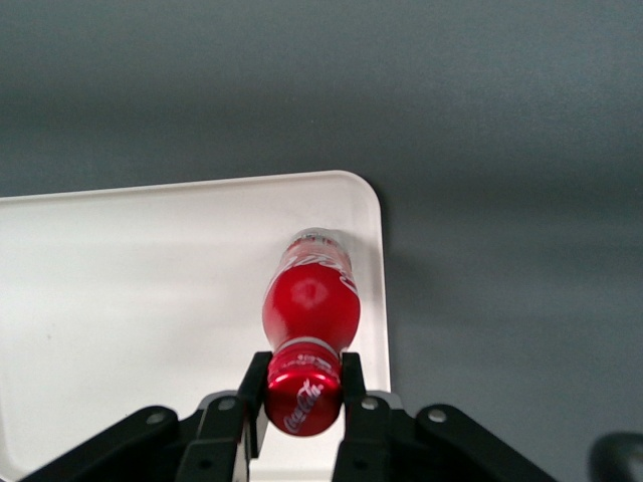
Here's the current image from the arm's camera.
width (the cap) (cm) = 2.4
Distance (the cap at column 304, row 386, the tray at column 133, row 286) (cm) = 27.5
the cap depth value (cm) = 12.3
